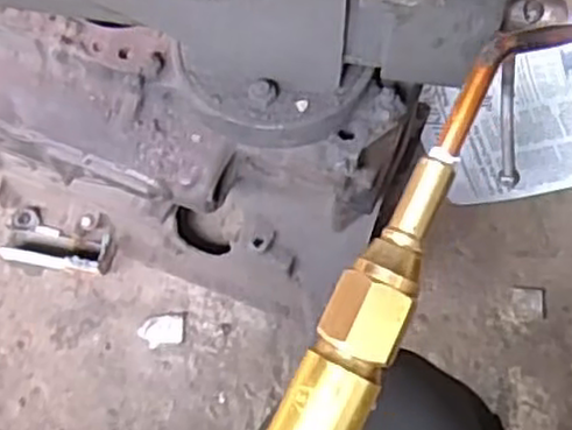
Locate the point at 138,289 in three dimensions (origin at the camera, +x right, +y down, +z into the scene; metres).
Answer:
(-0.166, 0.082, 0.944)

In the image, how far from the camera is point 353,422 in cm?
26.1

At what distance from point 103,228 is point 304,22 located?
455 millimetres

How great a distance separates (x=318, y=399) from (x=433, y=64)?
0.359 meters

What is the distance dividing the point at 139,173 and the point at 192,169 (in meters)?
0.046

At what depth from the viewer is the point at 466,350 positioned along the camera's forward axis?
0.896 metres

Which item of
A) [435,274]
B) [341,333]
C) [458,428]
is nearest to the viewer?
[341,333]

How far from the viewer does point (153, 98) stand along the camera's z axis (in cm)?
70.7

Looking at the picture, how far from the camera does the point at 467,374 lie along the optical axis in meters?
0.886

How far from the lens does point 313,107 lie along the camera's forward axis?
62.2 centimetres

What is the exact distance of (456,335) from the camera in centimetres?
90.4

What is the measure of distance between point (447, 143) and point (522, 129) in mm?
744

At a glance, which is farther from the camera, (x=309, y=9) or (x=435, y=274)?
(x=435, y=274)

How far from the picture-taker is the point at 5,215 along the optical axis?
3.197 feet

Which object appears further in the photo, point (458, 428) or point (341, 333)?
point (458, 428)

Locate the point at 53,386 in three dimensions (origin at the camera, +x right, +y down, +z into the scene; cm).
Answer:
(-24.5, 17.8, 90.4)

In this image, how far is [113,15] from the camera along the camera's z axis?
582 millimetres

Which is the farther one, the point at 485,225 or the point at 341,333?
the point at 485,225

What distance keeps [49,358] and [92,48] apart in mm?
380

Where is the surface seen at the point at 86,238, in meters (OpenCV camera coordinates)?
(-0.223, 0.023, 0.939)

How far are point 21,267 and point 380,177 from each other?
47.3cm

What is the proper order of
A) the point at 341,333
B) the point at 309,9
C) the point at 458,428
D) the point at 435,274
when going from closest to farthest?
the point at 341,333, the point at 458,428, the point at 309,9, the point at 435,274

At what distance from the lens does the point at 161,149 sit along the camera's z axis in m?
0.700
